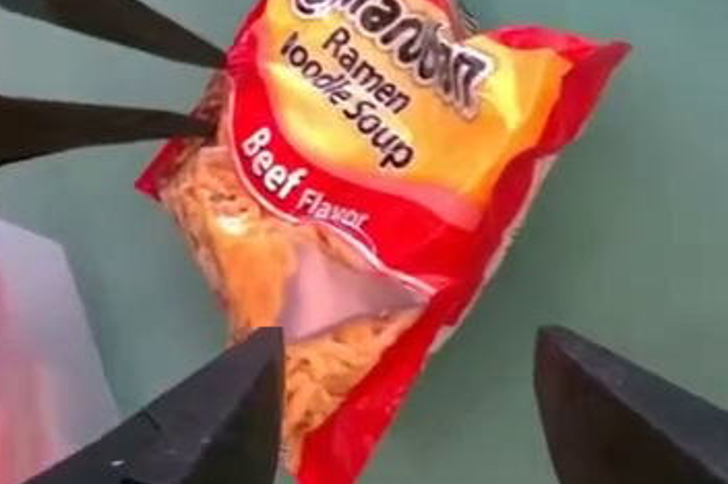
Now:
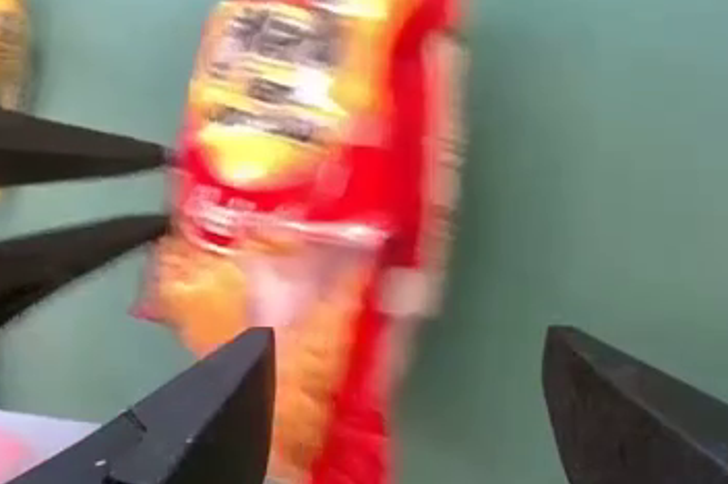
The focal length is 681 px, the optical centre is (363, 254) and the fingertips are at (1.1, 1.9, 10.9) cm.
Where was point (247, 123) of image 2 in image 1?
[321, 82]
